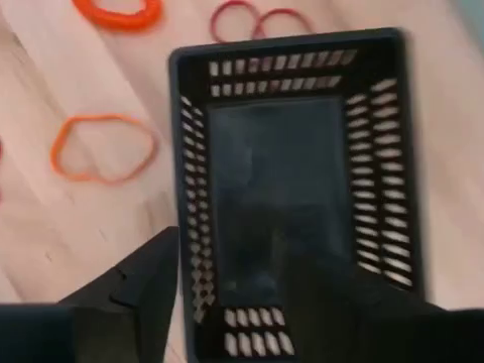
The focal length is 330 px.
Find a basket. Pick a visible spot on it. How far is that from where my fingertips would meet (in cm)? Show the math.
Where the fingertips would meet: at (232, 239), depth ≈ 10.9 cm
Basket: at (294, 161), depth ≈ 20.6 cm
Ahead = object depth - fingertip depth = 20.6 - 10.9 = 9.7 cm
Right of the fingertips ≈ 4.8 cm
Down from the fingertips ≈ -3.2 cm
Total distance = √(ahead² + right² + down²) = √(9.7² + 4.8² + (-3.2)²) = 11.3 cm
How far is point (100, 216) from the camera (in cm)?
21.2
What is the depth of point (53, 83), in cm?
21.2
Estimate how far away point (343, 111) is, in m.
0.20
